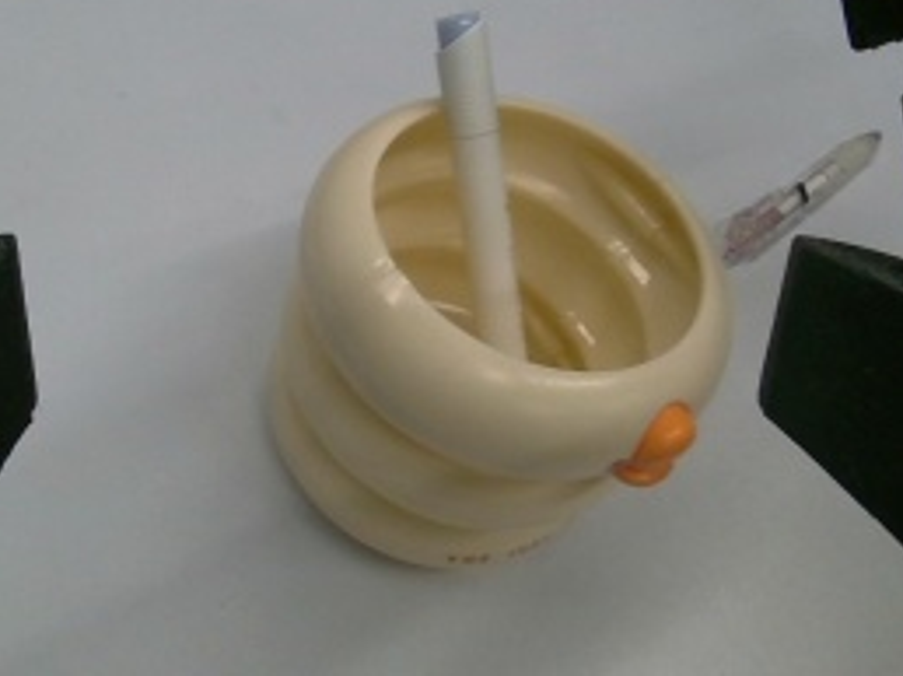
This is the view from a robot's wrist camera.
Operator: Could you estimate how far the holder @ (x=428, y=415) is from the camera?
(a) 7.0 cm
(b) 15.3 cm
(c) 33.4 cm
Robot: (b)
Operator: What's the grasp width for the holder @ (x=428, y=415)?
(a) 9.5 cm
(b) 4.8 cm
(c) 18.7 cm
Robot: (a)
